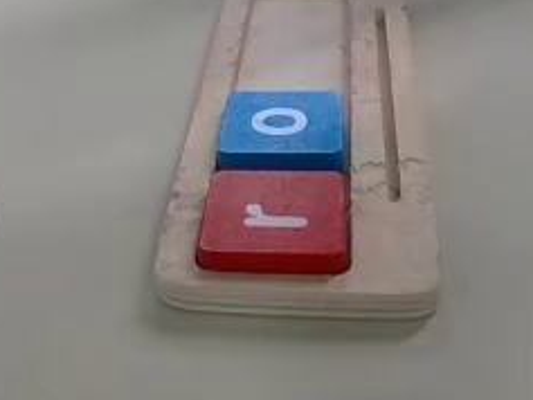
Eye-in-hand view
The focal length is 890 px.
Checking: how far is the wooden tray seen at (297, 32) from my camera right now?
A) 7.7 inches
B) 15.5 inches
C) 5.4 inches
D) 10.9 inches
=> D) 10.9 inches
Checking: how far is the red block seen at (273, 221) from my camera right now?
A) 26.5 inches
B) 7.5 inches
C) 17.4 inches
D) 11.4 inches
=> B) 7.5 inches
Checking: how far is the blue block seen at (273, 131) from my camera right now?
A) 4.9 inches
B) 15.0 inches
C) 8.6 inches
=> C) 8.6 inches
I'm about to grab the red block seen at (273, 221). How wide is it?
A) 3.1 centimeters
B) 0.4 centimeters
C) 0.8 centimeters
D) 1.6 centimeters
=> A) 3.1 centimeters
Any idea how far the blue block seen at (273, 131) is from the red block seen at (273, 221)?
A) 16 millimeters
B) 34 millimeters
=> B) 34 millimeters
